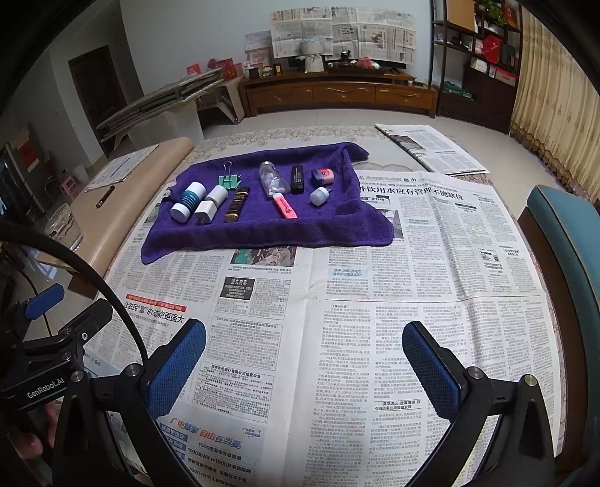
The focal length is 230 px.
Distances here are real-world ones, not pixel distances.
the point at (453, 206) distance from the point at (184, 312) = 442mm.
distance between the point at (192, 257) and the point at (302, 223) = 172mm.
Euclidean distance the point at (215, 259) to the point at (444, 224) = 342mm.
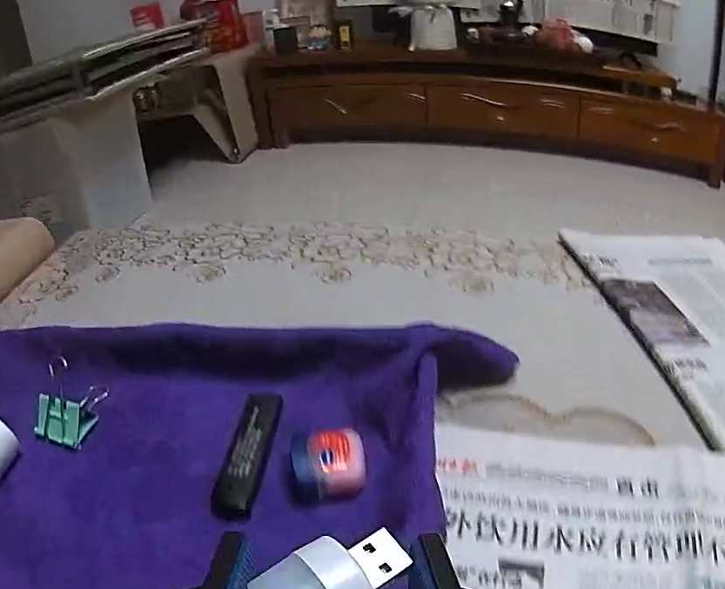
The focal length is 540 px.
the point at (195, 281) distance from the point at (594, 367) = 319mm.
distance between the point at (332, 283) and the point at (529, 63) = 1658mm.
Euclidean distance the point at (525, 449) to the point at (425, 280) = 177mm.
